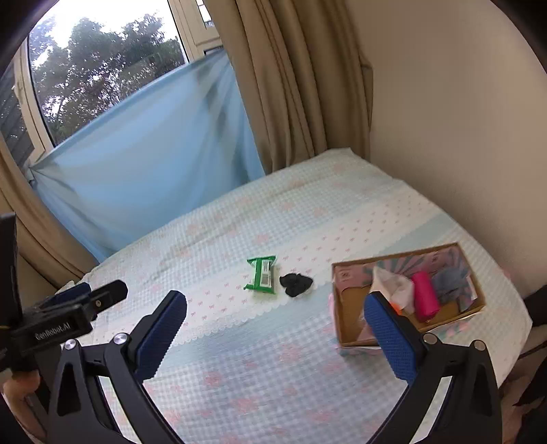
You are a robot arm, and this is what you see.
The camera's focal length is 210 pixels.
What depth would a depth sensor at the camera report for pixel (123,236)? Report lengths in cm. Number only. 97.0
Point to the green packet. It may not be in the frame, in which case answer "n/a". (262,275)
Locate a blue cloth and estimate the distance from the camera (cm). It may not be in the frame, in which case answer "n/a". (143,164), 81.9 cm
